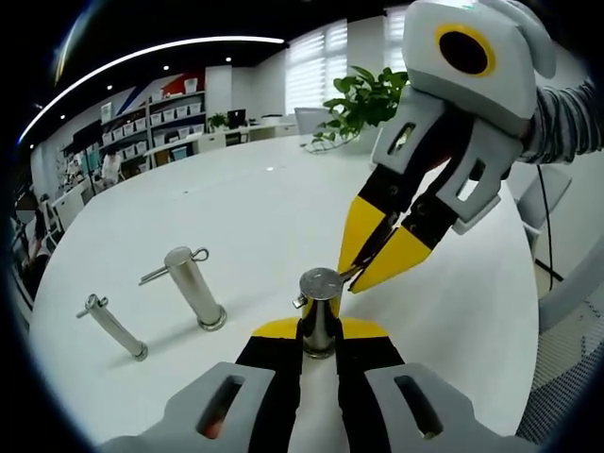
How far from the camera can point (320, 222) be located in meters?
0.26

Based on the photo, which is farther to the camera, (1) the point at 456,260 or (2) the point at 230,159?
(2) the point at 230,159

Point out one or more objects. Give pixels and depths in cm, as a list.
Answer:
- upright metal pin (320, 302): 8.4 cm

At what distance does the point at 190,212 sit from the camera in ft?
0.93

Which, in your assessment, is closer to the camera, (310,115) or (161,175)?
(161,175)

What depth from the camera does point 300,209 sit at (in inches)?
11.37

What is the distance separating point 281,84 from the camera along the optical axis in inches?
141.07

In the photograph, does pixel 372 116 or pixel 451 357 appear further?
pixel 372 116

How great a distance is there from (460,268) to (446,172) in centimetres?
15.0

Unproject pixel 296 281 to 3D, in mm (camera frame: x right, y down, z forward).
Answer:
(-16, 45, 173)

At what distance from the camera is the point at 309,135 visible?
45.88 inches

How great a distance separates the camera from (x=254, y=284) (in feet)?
0.55

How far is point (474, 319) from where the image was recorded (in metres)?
0.12

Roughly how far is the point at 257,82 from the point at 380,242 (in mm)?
5938

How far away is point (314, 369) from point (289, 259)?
113mm

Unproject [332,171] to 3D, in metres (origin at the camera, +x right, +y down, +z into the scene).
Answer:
(0.042, -0.142, 0.459)

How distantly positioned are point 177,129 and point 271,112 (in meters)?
2.37

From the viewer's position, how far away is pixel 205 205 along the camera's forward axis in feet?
1.01
